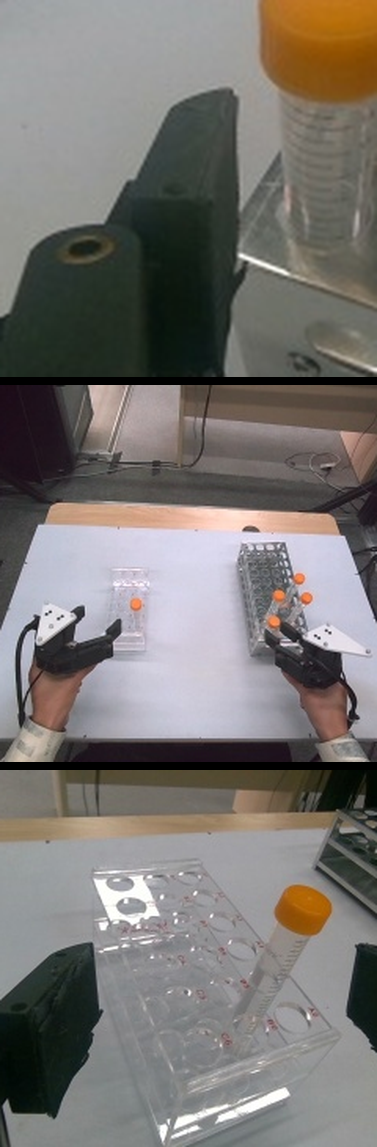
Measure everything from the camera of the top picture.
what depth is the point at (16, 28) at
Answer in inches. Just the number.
12.5

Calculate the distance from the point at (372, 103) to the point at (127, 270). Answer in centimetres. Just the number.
4.3

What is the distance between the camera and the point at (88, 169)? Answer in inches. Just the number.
9.9

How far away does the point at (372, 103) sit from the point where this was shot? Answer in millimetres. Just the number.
91

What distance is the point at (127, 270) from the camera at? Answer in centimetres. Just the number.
7.2

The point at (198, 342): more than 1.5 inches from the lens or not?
yes

